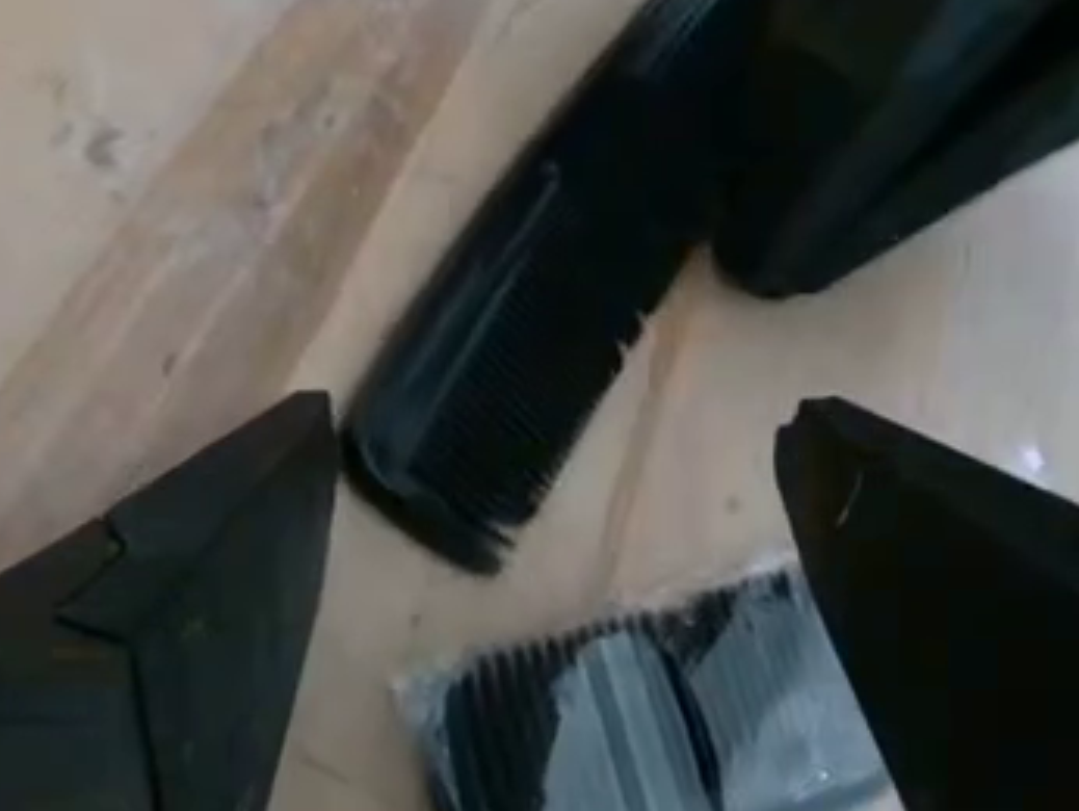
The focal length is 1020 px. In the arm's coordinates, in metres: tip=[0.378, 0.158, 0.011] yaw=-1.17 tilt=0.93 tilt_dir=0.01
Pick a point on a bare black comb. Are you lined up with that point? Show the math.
Bare black comb: pixel (500, 360)
Where the gripper would land if it went straight down: (485, 470)
Offset right in the picture ≈ 0.002 m
Offset up in the picture ≈ 0.014 m
Picture right, in the arm's axes = (cos(yaw), sin(yaw)) = (cos(-1.17), sin(-1.17)) = (0.390, -0.921)
Picture up, in the arm's axes = (-sin(yaw), cos(yaw)) = (0.921, 0.390)
Move = offset right × picture right + offset up × picture up = 0.002 × (0.390, -0.921) + 0.014 × (0.921, 0.390) = (0.014, 0.004) m
Target = tip + move = (0.378, 0.158) + (0.014, 0.004) = (0.392, 0.162) m
Distance to move = √(0.014² + 0.004²) = 0.015 m
Lined up (within 0.02 m)? 0.015 < 0.02, so yes
